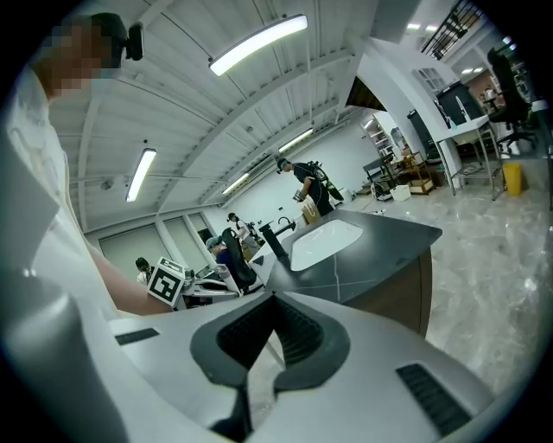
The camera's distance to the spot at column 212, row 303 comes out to 24.1 cm.
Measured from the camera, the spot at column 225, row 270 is 28.7 cm away.
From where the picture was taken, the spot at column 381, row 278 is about 19.1 cm away.
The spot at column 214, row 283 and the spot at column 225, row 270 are 5.4 cm apart.
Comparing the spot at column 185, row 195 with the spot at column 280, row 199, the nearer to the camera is the spot at column 185, row 195.
